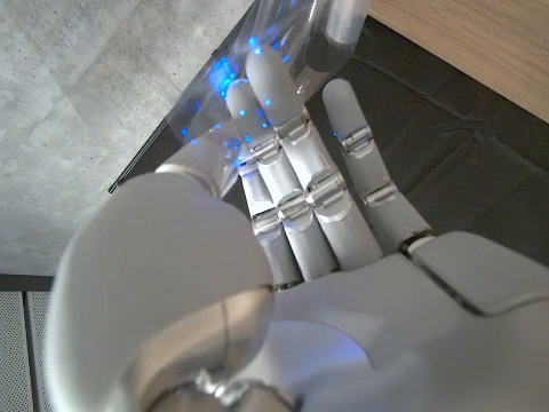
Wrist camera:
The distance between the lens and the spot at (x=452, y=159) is 45.8 cm.
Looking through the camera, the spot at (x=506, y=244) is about 39.0 cm away.
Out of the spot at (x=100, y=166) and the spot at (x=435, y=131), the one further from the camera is the spot at (x=100, y=166).
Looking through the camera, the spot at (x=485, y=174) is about 42.9 cm away.
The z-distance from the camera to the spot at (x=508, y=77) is 42.7 cm.
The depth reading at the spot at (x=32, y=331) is 109.1 cm.
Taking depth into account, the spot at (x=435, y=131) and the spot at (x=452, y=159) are 6.5 cm apart.
